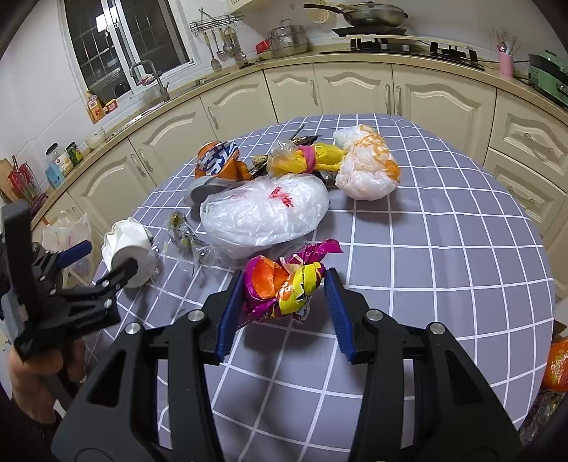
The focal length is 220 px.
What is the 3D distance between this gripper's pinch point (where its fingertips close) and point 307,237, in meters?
0.068

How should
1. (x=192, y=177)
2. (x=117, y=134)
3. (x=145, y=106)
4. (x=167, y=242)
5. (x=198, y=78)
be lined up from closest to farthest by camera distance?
(x=167, y=242) → (x=192, y=177) → (x=117, y=134) → (x=145, y=106) → (x=198, y=78)

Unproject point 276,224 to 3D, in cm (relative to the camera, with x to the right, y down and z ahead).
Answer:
(-0.7, 0.4, 16.3)

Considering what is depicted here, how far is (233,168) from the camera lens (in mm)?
224

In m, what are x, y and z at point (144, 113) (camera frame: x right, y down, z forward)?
(-0.924, -0.689, 1.093)

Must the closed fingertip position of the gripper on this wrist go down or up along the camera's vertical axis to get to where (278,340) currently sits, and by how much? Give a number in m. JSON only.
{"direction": "down", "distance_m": 0.046}

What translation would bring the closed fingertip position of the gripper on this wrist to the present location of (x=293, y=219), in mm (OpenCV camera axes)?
(4, -36, 36)

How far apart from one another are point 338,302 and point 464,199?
0.186 m

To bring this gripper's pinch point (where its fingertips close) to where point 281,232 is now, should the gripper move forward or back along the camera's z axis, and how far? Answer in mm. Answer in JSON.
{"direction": "forward", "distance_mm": 30}

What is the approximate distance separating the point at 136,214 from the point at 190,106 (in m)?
0.901

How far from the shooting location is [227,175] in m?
0.224

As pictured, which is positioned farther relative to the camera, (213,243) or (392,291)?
(213,243)

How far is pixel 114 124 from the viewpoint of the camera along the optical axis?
1.080 metres

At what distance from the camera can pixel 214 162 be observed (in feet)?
0.871

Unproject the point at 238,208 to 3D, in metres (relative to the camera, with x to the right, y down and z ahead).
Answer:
(-0.038, -0.009, 0.173)

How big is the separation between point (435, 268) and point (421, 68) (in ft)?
2.506

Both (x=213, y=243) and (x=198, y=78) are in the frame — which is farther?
(x=198, y=78)

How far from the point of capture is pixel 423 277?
13.5cm

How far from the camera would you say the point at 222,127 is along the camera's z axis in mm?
1130

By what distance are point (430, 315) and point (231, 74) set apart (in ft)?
4.333

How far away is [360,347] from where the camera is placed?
66 millimetres

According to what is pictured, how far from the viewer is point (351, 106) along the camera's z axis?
0.867 meters

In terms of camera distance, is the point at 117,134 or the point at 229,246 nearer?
the point at 229,246

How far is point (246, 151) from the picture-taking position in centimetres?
35.1

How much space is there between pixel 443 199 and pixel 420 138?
0.132m

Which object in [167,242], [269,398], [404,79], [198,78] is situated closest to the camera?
[269,398]

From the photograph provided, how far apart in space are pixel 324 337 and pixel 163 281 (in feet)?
0.544
